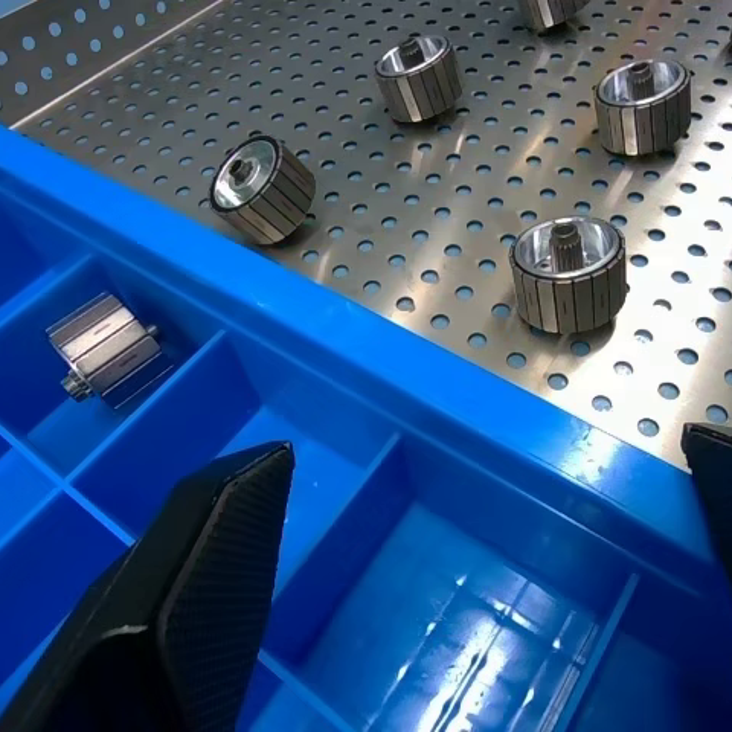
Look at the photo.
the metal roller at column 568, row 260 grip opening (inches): 1.4
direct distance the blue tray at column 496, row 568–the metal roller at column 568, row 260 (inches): 4.0
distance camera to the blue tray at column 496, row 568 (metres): 0.164
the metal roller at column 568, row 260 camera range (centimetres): 19.9
